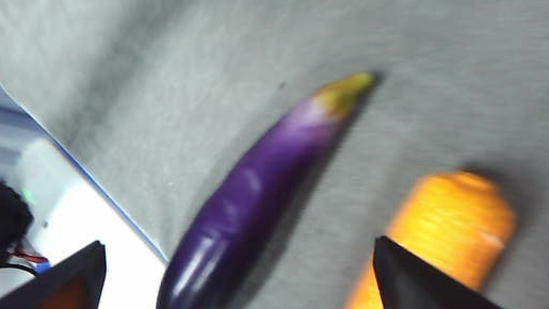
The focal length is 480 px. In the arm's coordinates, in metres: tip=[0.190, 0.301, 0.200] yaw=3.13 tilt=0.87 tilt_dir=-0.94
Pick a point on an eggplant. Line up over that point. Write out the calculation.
Eggplant: pixel (253, 209)
Where the gripper would land: (425, 270)
Error right in the image: about -0.084 m
Error up in the image: about 0.034 m
Image right, in the arm's axes = (cos(yaw), sin(yaw)) = (cos(3.13), sin(3.13)) = (-1.000, 0.012)
Image up, in the arm's axes = (-sin(yaw), cos(yaw)) = (-0.012, -1.000)
Move = error right * image right + error up * image up = -0.084 * (-1.000, 0.012) + 0.034 * (-0.012, -1.000) = (0.084, -0.035) m
Target = tip + move = (0.190, 0.301) + (0.084, -0.035) = (0.274, 0.266) m
Length of the move = sqrt(0.084^2 + (-0.035)^2) = 0.091 m
Already lined up (within 0.02 m)? 0.091 >= 0.02, so no
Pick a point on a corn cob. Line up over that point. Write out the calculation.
Corn cob: pixel (452, 230)
Where the gripper would land: (425, 270)
Error right in the image: about 0.024 m
Error up in the image: about 0.017 m
Image right, in the arm's axes = (cos(yaw), sin(yaw)) = (cos(3.13), sin(3.13)) = (-1.000, 0.012)
Image up, in the arm's axes = (-sin(yaw), cos(yaw)) = (-0.012, -1.000)
Move = error right * image right + error up * image up = 0.024 * (-1.000, 0.012) + 0.017 * (-0.012, -1.000) = (-0.024, -0.017) m
Target = tip + move = (0.190, 0.301) + (-0.024, -0.017) = (0.166, 0.284) m
Length of the move = sqrt((-0.024)^2 + (-0.017)^2) = 0.029 m
Already lined up (within 0.02 m)? 0.029 >= 0.02, so no
